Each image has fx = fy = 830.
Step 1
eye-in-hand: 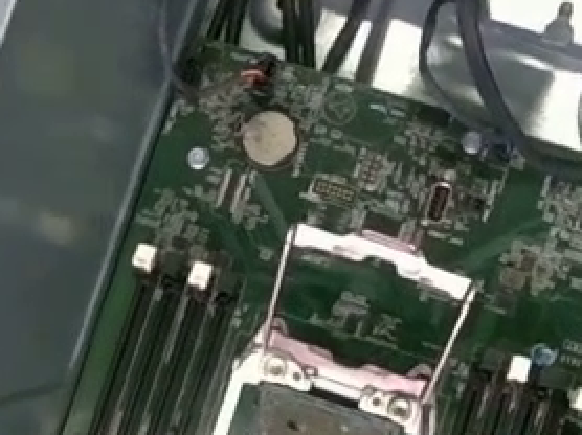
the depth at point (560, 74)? 31.5 centimeters.
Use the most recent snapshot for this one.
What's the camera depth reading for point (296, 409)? 29.7 centimeters.
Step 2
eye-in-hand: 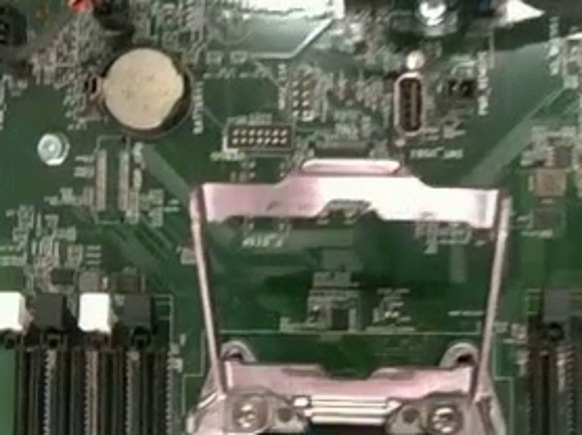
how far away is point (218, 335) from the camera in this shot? 20.0 centimeters.
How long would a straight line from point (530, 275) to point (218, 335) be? 7.7 centimeters.
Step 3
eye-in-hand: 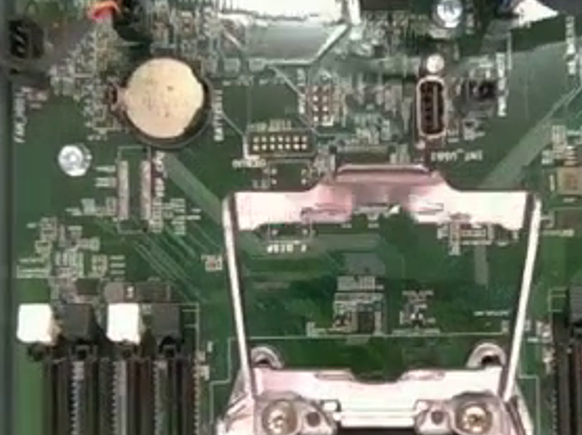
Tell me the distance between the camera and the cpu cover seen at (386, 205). 20.4 centimeters.
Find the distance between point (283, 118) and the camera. 20.9 centimeters.
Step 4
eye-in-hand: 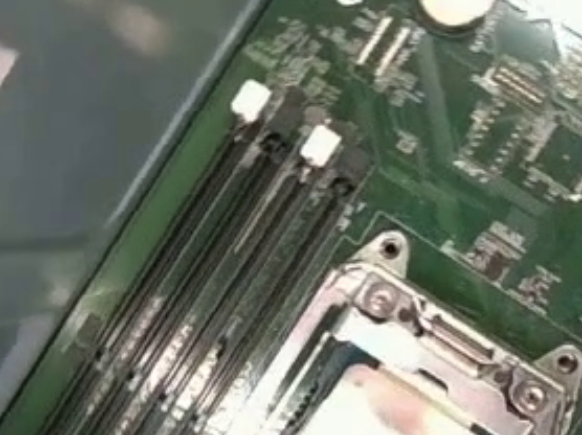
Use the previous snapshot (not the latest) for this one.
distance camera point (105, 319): 19.5 centimeters.
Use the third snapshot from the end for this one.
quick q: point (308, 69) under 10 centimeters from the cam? No.
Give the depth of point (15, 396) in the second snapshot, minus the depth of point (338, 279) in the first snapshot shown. -9.7 centimeters.
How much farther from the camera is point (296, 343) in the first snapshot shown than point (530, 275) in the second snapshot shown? 9.0 centimeters.
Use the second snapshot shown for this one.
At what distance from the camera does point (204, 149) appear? 20.9 centimeters.
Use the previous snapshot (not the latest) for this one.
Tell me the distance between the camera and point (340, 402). 19.8 centimeters.
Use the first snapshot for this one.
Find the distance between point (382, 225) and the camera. 30.3 centimeters.
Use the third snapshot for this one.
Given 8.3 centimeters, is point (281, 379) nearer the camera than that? No.
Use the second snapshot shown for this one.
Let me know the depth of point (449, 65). 20.5 centimeters.
